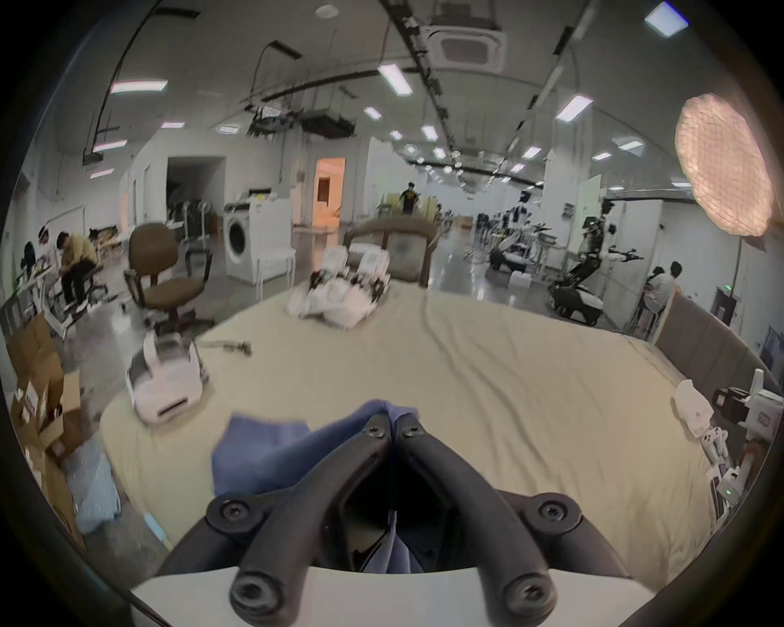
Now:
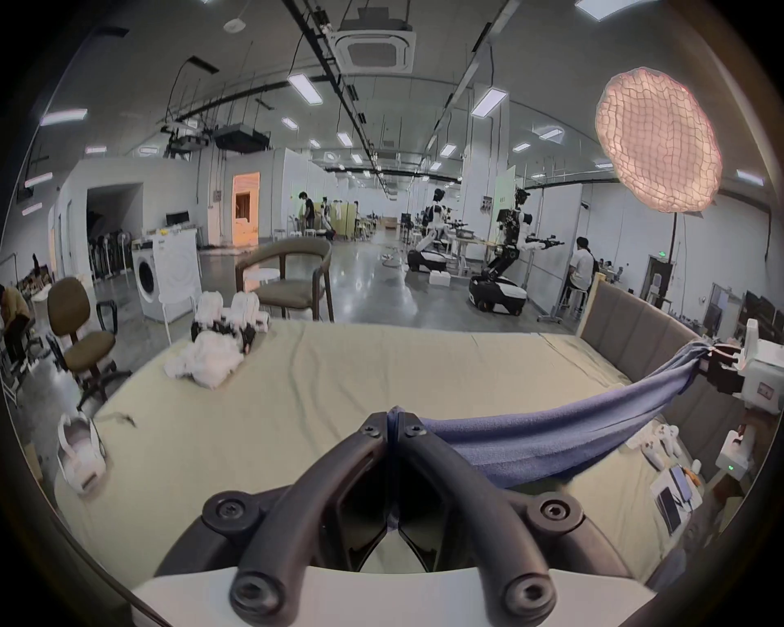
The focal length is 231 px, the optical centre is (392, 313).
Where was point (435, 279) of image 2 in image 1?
[516, 279]
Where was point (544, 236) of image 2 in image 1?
[625, 249]
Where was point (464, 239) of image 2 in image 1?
[546, 244]
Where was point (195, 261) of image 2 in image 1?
[288, 230]
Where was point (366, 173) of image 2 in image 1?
[448, 169]
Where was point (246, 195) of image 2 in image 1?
[326, 180]
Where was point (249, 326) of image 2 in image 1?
[379, 280]
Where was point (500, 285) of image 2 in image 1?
[580, 293]
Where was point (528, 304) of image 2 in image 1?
[602, 317]
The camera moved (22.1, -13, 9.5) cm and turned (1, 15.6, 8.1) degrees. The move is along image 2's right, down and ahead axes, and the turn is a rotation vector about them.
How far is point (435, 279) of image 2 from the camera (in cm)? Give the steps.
Match in image 1: (516, 279)
Lens distortion: too large to triangulate
Estimated depth ≈ 346.2 cm
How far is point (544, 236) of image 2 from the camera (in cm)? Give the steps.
Match in image 1: (625, 249)
Lens distortion: too large to triangulate
Estimated depth ≈ 274.9 cm
